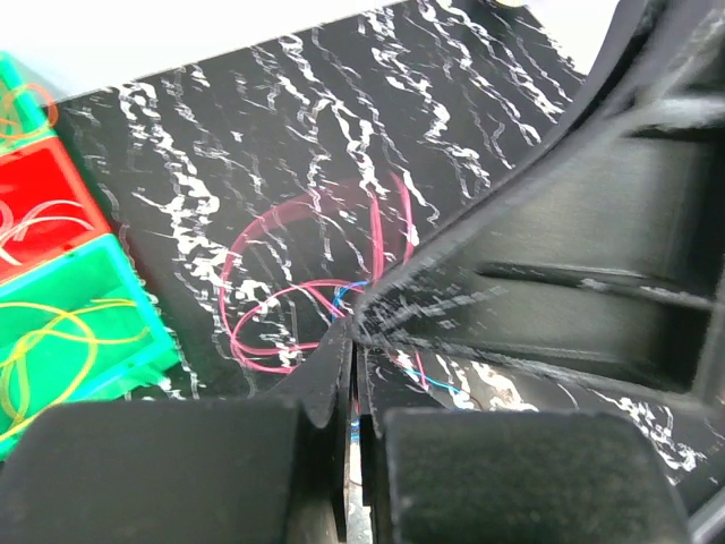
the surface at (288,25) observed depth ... 594 millimeters
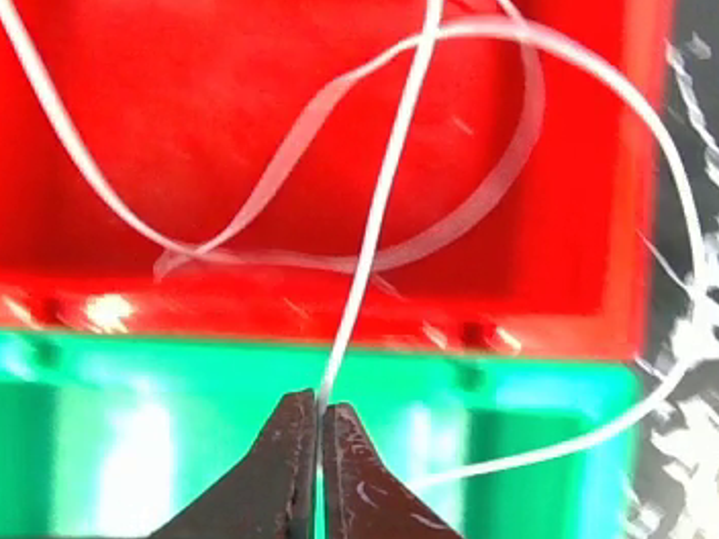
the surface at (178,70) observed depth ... 238 millimeters
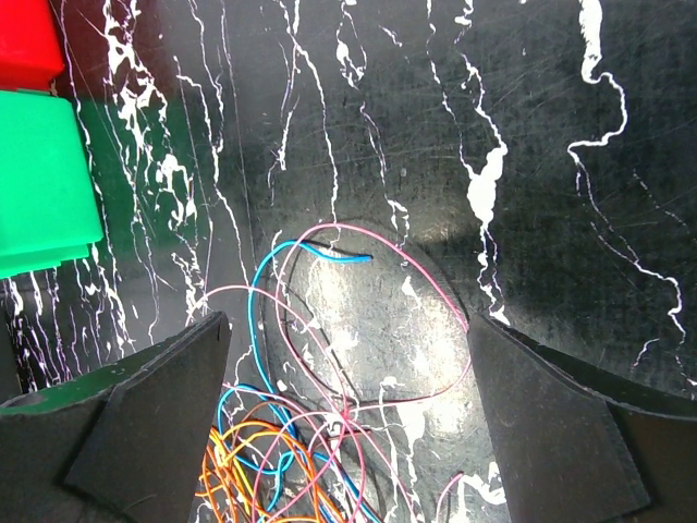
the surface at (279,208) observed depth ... 216 millimeters
